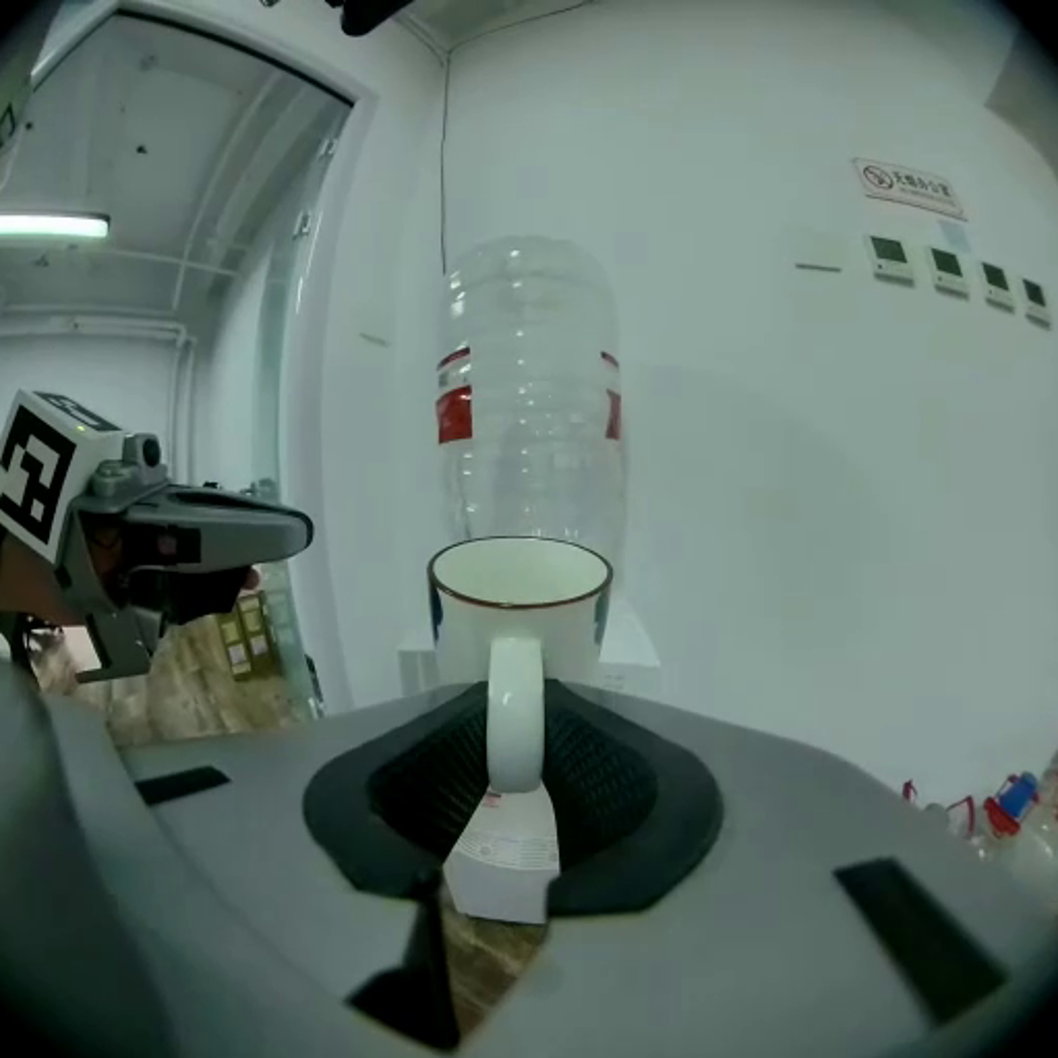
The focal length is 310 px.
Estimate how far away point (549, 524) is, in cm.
33.9
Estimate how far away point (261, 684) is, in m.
1.283
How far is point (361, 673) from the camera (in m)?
0.784
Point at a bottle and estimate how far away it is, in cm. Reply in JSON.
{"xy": [526, 394], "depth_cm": 30.8}
